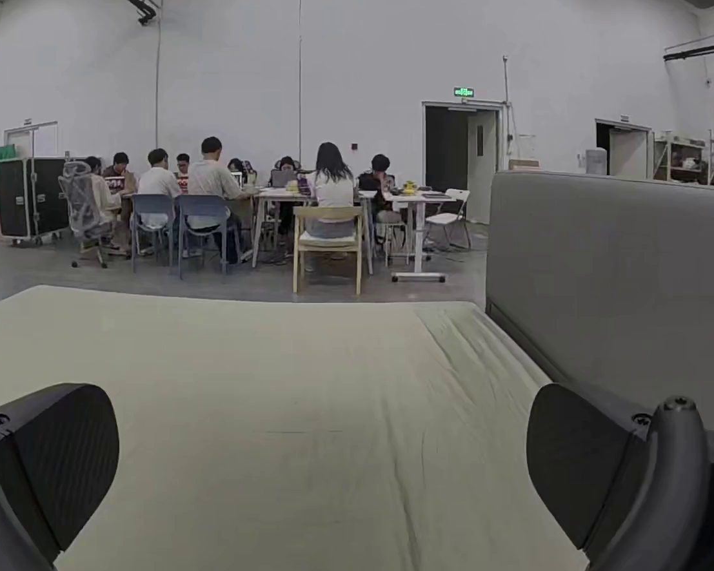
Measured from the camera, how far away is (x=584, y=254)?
73.6cm

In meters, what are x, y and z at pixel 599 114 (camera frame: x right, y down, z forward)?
(4.999, -3.139, 5.831)

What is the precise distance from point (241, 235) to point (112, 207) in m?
1.562

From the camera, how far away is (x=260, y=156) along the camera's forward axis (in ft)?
18.434

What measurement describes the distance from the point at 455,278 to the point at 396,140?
3232mm

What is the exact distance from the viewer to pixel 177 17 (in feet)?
15.286

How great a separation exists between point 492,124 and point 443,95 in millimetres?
1135

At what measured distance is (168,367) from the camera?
89.5 cm

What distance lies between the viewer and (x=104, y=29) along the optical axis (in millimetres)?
4527

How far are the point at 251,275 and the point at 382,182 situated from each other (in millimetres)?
1903

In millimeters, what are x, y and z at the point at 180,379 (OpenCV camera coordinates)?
(-436, 252, 848)

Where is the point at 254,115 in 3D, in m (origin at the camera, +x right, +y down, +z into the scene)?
(-1.668, -2.763, 5.385)

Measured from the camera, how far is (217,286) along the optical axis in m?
3.058

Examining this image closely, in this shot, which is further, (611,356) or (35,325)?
(35,325)

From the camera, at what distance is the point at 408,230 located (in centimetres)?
408.4

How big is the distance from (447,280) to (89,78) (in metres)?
7.004

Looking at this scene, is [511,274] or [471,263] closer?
[511,274]

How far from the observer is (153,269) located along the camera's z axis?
11.260ft

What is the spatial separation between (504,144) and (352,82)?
2898 mm

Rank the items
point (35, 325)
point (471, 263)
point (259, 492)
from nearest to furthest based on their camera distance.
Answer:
point (259, 492)
point (35, 325)
point (471, 263)

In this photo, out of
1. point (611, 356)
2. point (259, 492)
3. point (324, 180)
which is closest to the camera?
point (259, 492)

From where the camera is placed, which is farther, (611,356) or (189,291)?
(189,291)

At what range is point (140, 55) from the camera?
4814mm
